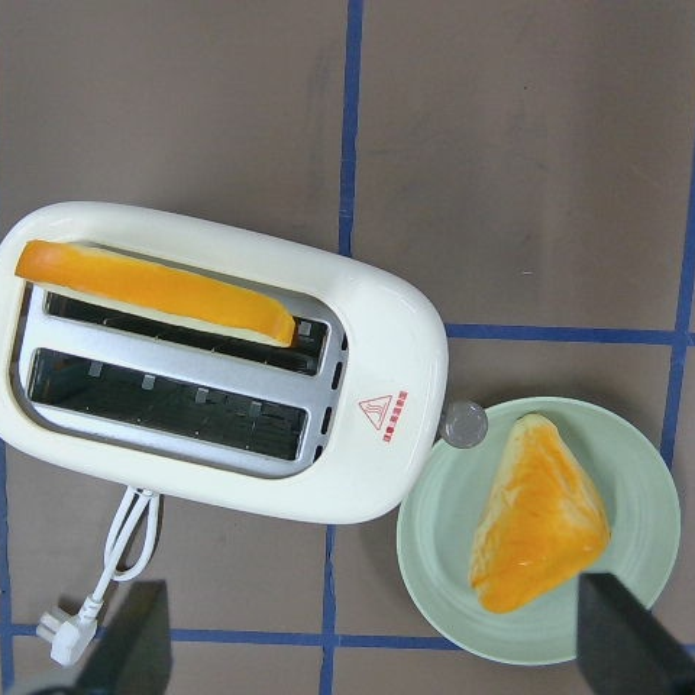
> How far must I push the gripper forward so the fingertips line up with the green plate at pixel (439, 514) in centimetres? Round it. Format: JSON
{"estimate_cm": 32}
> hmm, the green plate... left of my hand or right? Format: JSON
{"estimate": "right"}
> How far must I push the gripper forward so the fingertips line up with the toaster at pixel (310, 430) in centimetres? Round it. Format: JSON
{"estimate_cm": 16}
